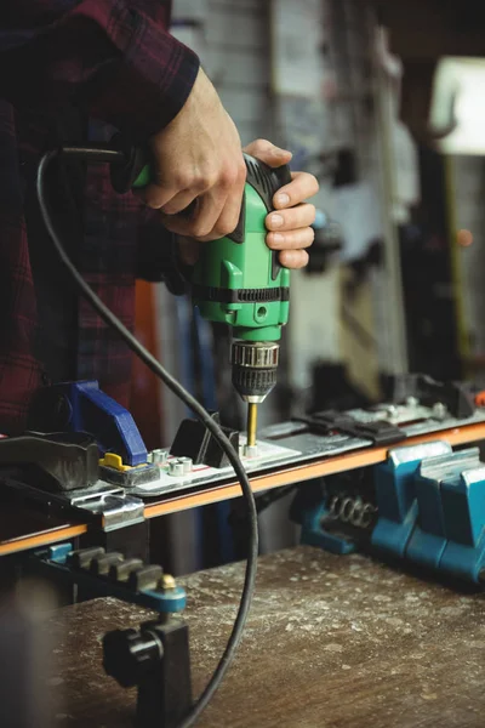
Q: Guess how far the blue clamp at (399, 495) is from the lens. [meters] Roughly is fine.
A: Around 1.22 m.
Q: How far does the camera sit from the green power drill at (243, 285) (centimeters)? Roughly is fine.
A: The green power drill at (243, 285) sits about 115 cm away.
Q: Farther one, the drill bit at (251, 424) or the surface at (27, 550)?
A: Probably the drill bit at (251, 424).
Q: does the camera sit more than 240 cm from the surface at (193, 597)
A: No
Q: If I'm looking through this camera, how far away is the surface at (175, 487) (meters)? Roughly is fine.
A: The surface at (175, 487) sits about 1.08 m away.
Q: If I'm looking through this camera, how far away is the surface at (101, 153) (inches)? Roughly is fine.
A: It's roughly 40 in from the lens.
